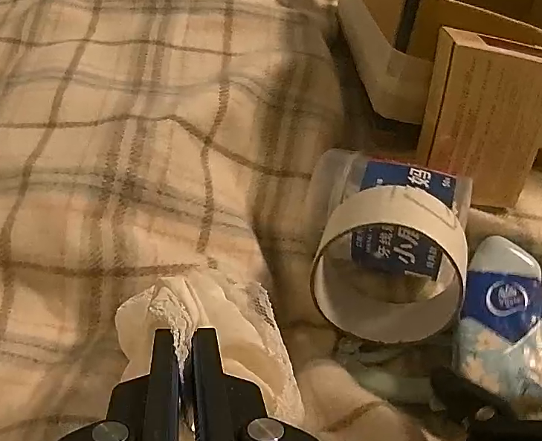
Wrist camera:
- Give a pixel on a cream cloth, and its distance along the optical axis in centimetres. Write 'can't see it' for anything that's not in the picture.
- (241, 334), 13.6 cm
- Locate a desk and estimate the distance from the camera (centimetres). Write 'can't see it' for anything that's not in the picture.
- can't see it
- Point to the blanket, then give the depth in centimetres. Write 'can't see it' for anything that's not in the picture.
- (64, 134), 22.3 cm
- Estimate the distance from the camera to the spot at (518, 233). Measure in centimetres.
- 26.0 cm
